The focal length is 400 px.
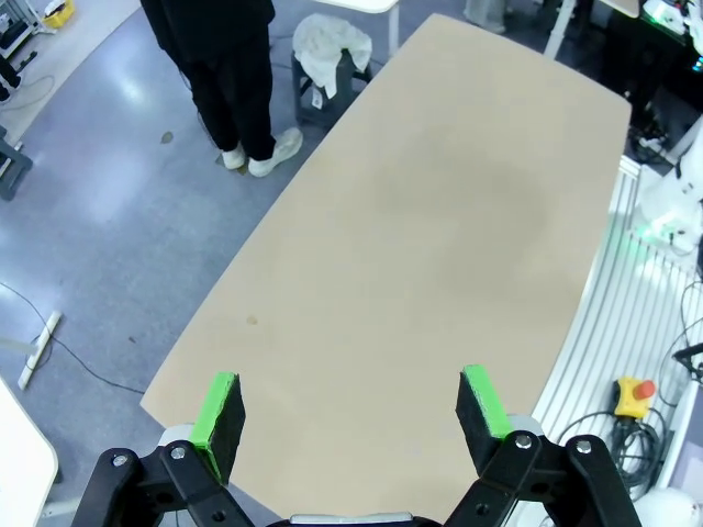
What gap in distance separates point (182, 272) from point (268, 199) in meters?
0.524

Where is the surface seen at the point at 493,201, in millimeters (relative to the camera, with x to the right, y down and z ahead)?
(280, -136, 733)

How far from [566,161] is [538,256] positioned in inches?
9.67

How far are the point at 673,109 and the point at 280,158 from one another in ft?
8.573

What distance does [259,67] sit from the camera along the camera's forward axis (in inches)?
47.30

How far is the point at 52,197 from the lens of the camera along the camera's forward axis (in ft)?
6.476

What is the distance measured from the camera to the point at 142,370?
62.25 inches

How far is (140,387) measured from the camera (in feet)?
5.116

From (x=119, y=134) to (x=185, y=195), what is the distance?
0.783 m

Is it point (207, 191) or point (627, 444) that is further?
point (207, 191)

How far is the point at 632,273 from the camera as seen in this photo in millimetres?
800

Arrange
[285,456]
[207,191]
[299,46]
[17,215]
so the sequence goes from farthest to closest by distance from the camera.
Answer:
[17,215], [207,191], [299,46], [285,456]

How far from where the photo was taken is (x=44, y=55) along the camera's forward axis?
103.97 inches

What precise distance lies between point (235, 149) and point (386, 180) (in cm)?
121.0

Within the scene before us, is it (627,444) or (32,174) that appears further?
(32,174)

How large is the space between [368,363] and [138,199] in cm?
176.2

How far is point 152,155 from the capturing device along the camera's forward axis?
1972mm

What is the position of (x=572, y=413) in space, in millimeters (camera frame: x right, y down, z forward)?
(473, 301, 716)

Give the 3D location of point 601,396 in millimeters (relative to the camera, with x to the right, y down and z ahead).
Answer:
(550, 275, 720)

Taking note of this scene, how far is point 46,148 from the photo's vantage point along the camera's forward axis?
7.023 feet

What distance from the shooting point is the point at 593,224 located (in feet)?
2.301

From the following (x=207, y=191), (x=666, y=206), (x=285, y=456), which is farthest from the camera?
(x=207, y=191)
